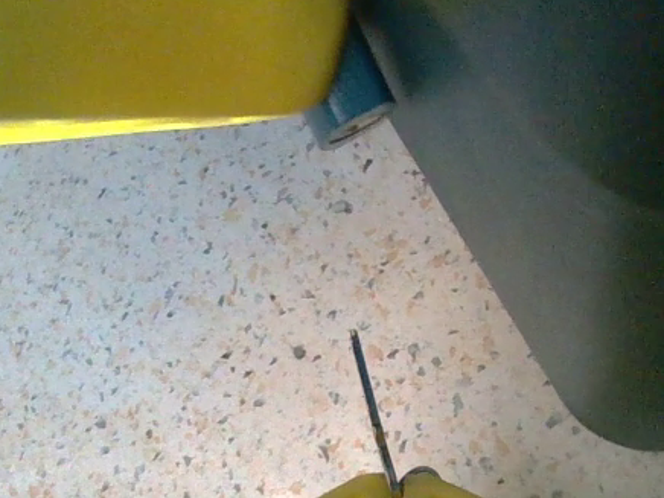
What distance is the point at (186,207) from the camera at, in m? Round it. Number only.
0.18
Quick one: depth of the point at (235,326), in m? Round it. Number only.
0.16
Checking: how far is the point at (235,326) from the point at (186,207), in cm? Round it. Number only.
4
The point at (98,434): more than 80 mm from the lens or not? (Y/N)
Y
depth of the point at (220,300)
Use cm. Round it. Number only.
16
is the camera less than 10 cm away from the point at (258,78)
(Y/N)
Y
